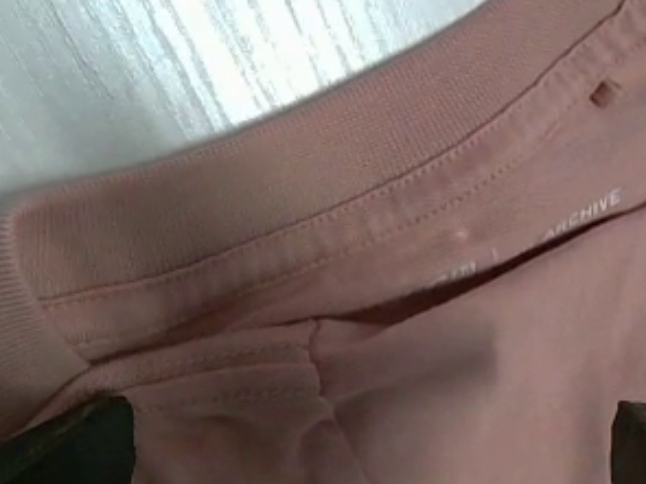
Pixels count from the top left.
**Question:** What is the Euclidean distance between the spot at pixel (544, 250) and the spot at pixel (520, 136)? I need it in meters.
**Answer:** 0.026 m

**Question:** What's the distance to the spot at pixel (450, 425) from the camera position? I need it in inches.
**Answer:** 6.8 in

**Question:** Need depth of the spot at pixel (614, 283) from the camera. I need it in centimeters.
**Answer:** 18.3 cm

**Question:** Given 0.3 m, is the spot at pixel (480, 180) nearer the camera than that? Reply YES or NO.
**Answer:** YES

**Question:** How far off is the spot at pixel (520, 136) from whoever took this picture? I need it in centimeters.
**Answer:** 16.8 cm

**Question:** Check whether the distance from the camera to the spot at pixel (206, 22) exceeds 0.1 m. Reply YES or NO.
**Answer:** YES

